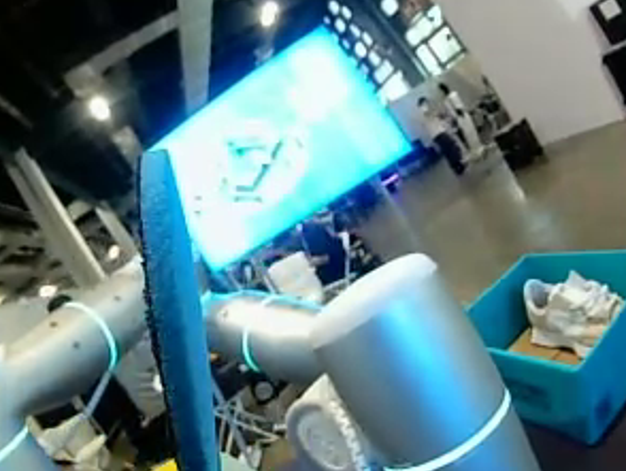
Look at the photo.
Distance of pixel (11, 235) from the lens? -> Roughly 5.77 metres from the viewpoint.
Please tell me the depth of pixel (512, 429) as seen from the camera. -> Pixel (512, 429) sits about 0.24 metres away.
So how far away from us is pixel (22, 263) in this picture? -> Its depth is about 5.91 metres.
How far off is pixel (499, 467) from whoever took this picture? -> Somewhere near 0.23 metres.
